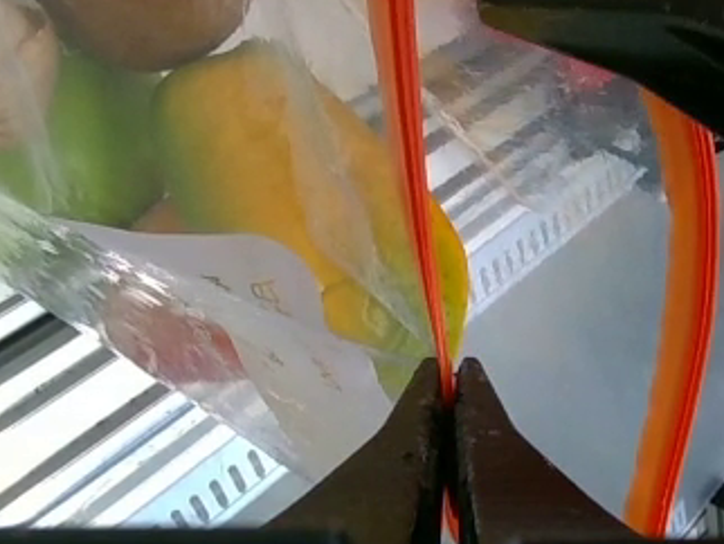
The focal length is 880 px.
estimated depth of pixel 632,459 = 66.2 cm
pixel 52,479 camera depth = 37.4 cm
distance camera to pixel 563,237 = 54.8 cm
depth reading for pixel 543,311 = 55.4 cm
